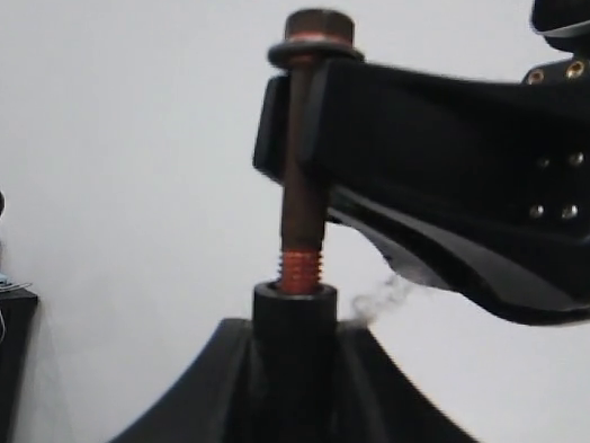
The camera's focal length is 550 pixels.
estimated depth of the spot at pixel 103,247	118.2 cm
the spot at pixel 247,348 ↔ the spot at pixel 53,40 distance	135.6 cm
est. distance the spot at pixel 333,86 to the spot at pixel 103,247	116.4 cm
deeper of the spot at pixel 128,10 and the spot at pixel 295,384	the spot at pixel 128,10
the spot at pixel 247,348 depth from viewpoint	10.5 cm
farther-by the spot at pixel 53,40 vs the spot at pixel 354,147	116.6 cm
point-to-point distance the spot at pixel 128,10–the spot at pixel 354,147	115.6 cm
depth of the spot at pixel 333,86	9.8 cm
